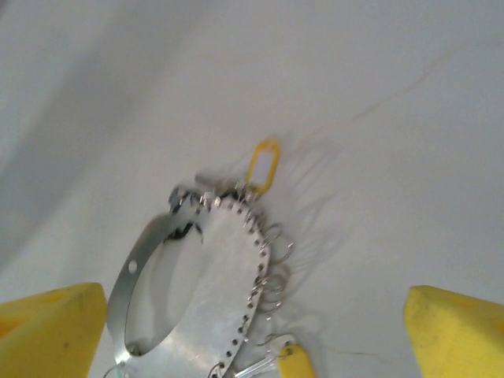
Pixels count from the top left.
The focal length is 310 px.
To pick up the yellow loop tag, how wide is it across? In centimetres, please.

2.3

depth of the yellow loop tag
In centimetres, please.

26.4

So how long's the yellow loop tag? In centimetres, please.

4.9

